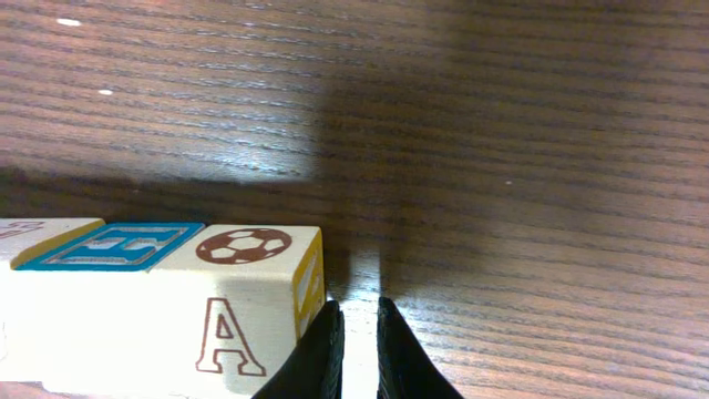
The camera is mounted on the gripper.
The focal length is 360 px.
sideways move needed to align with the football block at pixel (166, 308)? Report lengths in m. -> left by 0.037
